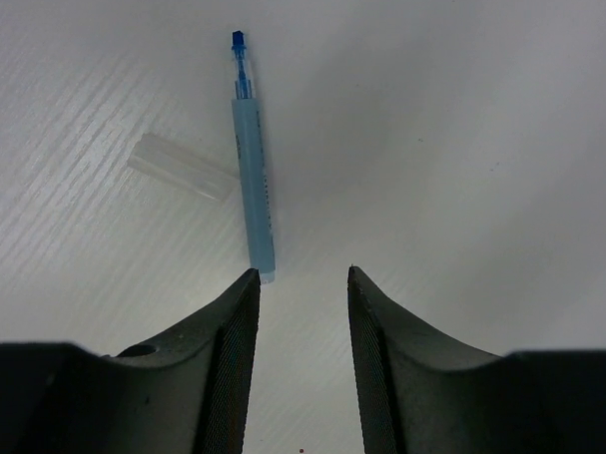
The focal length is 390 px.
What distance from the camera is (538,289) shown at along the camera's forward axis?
0.218m

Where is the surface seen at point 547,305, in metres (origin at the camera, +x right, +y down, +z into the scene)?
(0.141, 0.045, 0.223)

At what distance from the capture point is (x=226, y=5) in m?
0.153

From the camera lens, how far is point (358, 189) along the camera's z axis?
18.3 cm

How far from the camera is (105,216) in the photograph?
6.52 inches

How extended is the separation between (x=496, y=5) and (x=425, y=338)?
0.162 metres

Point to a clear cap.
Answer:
[180,166]

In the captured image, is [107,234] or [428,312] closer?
[107,234]

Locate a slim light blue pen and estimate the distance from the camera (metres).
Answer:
(252,176), 0.166 metres

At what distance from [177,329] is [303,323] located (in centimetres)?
11.3

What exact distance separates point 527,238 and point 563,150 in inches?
1.91

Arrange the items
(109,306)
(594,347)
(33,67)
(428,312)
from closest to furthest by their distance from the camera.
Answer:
(33,67), (109,306), (428,312), (594,347)

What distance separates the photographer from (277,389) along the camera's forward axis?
0.670 ft

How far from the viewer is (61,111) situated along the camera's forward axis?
0.152 meters

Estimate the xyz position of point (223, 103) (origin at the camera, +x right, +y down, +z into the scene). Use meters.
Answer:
(-0.033, -0.051, 0.162)

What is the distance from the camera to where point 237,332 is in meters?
0.098

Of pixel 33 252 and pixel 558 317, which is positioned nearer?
pixel 33 252

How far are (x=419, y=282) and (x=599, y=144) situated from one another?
118 mm

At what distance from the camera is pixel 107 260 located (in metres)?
0.171
